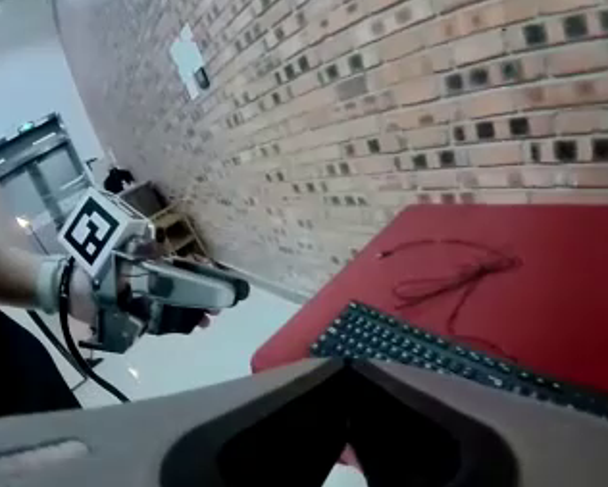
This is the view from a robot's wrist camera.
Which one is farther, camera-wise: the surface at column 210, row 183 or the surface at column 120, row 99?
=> the surface at column 120, row 99
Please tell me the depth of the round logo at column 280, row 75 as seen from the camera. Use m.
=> I can't find the round logo in this picture.
